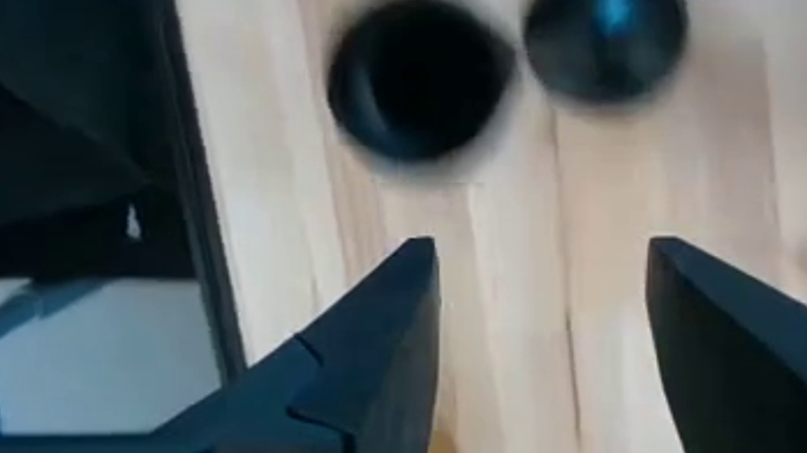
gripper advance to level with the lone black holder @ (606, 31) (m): 0.198
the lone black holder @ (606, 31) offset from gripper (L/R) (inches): right by 1.4
